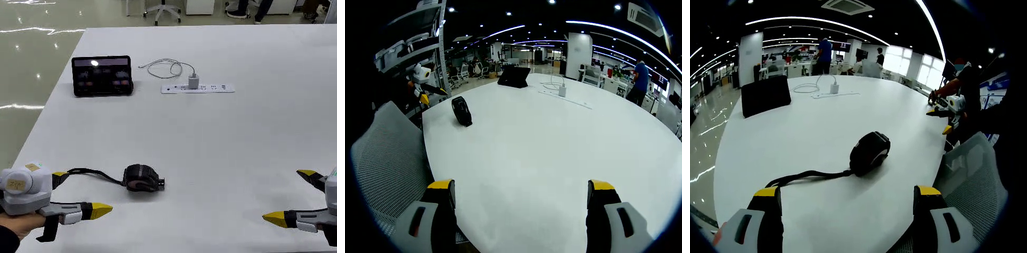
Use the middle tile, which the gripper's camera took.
> Say the depth of point column 515, row 116.
38.6 centimeters.
> Point column 499, row 69 is how far from the camera?
458.8 centimeters.
> Compare point column 612, row 121 with point column 445, row 141: which one is closer to the camera?
Point column 445, row 141.
> point column 544, row 101 or the tape measure at column 461, row 111 nearer to camera
The tape measure at column 461, row 111.
> Distance of point column 468, row 143 from the lens?
28.3 centimeters.
> Give me the range from the camera to point column 526, row 195.
17.1 centimeters.
